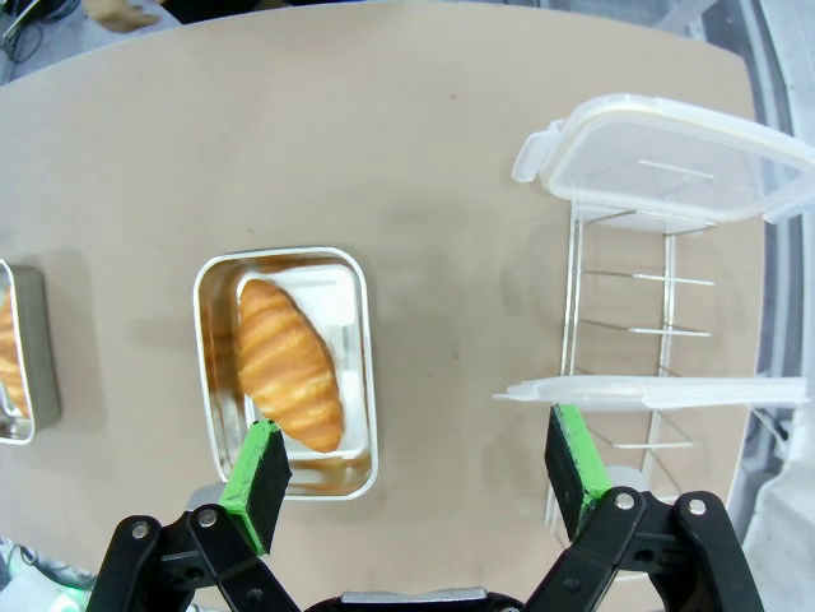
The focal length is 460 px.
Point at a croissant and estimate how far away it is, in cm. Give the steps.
Pixel: (287, 375)
Edges: (239, 307), (339, 441)
Apparent size = sqrt((339 - 239)^2 + (441 - 307)^2) = 167 px
True size: about 13.0 cm
Distance = focal length * true size / apparent size = 460 * 13.0 / 167 = 35.8 cm
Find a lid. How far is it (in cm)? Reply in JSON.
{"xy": [655, 156], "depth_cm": 24.4}
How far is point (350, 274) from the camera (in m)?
0.361
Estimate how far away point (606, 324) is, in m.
0.361
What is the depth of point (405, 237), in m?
0.359
